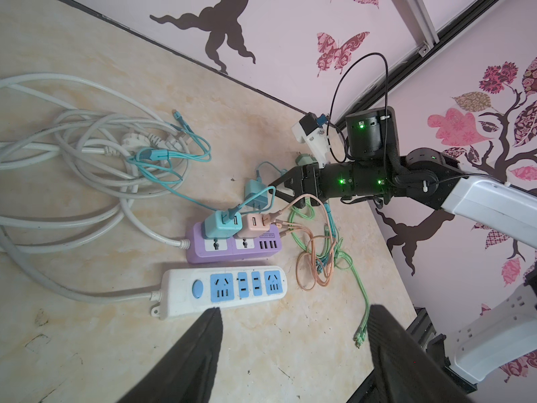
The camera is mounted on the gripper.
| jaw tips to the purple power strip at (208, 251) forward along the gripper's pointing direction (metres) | 0.189 |
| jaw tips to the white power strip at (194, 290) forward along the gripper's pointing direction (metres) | 0.141 |
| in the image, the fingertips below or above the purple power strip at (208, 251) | below |
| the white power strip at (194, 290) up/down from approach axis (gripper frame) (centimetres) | down: 14.2 |
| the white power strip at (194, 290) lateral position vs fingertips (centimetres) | left: 12.1 |
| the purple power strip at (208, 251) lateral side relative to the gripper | left |
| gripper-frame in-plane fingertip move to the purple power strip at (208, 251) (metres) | left: 0.117, down: 0.124 |
